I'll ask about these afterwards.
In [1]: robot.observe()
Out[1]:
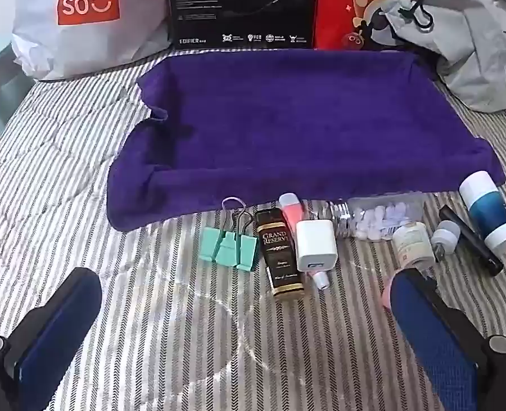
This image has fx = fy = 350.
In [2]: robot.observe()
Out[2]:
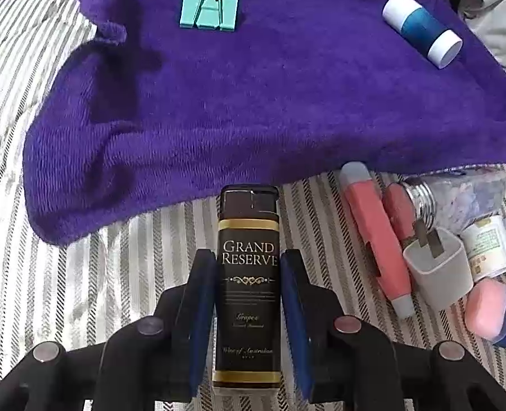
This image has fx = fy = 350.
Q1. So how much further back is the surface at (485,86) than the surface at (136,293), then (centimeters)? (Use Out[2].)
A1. approximately 10.7 cm

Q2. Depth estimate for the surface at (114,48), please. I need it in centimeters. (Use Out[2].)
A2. approximately 16.2 cm

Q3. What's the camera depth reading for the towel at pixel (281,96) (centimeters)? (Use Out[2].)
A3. approximately 20.8 cm

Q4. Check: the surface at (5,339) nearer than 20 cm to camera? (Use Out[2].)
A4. yes

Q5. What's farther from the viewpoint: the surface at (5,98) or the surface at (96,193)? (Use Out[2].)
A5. the surface at (5,98)

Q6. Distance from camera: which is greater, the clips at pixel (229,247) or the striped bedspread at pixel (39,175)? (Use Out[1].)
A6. the striped bedspread

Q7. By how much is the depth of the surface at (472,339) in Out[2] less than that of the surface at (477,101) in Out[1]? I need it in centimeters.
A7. 22.7 cm

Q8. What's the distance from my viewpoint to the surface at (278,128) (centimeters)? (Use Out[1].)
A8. approximately 35.6 cm

